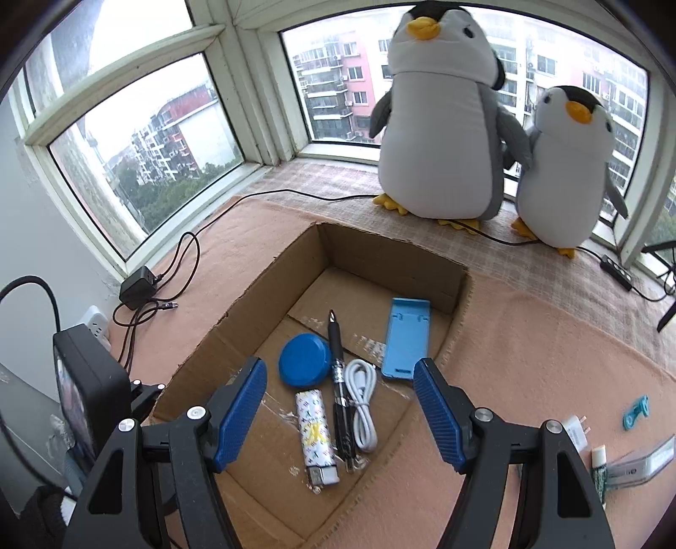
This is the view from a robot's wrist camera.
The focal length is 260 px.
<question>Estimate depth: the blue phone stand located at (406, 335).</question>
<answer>about 8.9 in</answer>
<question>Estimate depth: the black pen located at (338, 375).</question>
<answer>about 8.3 in</answer>
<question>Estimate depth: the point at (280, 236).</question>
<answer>about 14.5 in</answer>
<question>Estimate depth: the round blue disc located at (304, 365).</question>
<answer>about 8.7 in</answer>
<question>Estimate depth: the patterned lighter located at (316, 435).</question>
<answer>about 7.1 in</answer>
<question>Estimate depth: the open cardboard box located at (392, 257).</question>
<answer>about 9.4 in</answer>
